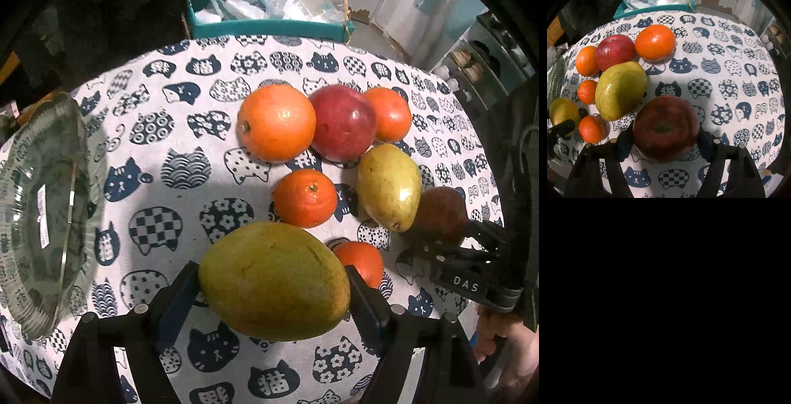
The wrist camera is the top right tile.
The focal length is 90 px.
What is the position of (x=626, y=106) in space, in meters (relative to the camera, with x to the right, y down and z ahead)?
(-0.041, 0.008, 0.096)

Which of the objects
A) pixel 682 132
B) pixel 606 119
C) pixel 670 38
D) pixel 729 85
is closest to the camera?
pixel 682 132

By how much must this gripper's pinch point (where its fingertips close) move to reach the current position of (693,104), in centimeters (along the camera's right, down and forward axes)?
(4.1, -2.8, 0.5)

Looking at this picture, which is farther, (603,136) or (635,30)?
(635,30)

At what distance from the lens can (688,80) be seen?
0.145m

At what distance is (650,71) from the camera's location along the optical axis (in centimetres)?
15.3

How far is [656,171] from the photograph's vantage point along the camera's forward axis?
0.324 feet

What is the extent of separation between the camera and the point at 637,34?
17.1 centimetres

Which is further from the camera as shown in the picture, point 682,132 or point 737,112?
point 737,112

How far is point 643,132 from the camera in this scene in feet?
0.229

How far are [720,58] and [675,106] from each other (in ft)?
0.488

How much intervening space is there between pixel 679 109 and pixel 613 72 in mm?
79

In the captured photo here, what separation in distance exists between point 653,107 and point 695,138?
4.8cm

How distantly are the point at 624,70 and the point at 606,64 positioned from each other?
0.156ft

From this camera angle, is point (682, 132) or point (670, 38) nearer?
point (682, 132)

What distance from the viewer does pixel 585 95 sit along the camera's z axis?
11.0cm

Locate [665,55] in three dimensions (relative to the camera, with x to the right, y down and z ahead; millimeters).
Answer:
(0, -62, 126)

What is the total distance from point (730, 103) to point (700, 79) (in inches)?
2.52

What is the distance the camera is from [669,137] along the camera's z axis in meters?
0.065

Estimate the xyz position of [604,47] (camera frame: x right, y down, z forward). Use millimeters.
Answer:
(-86, -74, 100)

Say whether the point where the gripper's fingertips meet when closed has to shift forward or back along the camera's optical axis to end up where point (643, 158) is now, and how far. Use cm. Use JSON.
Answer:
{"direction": "back", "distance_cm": 2.1}

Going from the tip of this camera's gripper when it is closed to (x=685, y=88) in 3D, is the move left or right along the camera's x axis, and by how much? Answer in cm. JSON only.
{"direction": "right", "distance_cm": 3.1}

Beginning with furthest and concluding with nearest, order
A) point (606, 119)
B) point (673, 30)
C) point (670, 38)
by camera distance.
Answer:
point (673, 30) > point (670, 38) > point (606, 119)

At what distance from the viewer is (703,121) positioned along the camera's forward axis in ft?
0.411

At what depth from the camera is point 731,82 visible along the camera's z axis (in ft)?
0.443

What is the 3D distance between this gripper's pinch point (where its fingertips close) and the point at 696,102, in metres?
0.055

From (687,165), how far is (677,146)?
0.070 m
